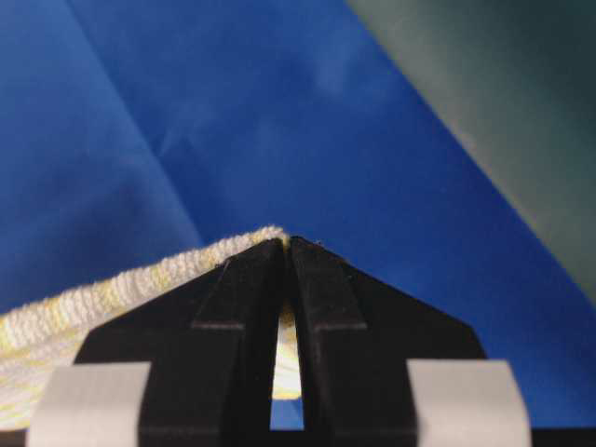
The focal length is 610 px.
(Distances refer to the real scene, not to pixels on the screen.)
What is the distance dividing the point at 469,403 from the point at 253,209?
25.8 centimetres

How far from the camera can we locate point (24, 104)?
1.151 feet

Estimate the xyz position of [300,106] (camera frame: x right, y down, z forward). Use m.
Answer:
(0.003, -0.072, 0.345)

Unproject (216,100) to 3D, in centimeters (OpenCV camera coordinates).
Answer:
(-4.5, -7.6, 34.8)

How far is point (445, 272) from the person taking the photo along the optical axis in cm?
30.8

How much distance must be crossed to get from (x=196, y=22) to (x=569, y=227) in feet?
0.800

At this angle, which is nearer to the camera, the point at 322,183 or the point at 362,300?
the point at 362,300

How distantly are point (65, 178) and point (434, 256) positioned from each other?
0.203m

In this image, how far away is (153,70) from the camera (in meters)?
0.357

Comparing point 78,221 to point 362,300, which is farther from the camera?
point 78,221

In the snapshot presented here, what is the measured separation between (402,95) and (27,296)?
23.0 centimetres

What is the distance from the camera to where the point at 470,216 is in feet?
1.044

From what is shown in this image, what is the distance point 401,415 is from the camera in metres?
0.069

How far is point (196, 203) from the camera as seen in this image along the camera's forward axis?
32.4 cm

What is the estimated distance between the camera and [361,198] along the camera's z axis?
0.324 metres

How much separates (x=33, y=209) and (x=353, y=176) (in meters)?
0.173

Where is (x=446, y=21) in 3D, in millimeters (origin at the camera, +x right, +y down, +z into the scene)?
(87, -121, 347)

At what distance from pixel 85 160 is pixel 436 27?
0.212 meters

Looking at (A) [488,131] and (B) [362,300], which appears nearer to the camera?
(B) [362,300]

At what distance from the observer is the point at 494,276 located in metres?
0.307

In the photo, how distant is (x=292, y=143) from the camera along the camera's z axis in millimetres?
337
